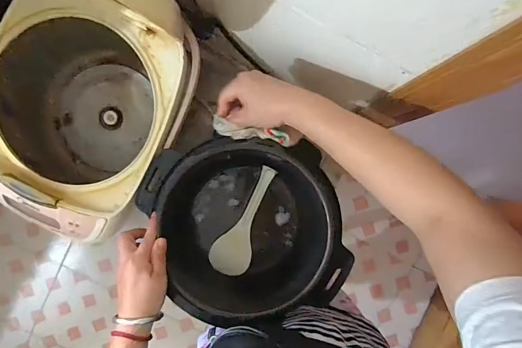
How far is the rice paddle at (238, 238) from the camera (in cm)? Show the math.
Opposite edges: (263, 165), (230, 276)
Actual size: about 19.6 cm
Size in pixels = sqrt((263 - 230)^2 + (276 - 165)^2) = 116 px
Focal length: about 340 px
Depth = focal length * actual size / size in pixels = 340 * 19.6 / 116 = 57.4 cm
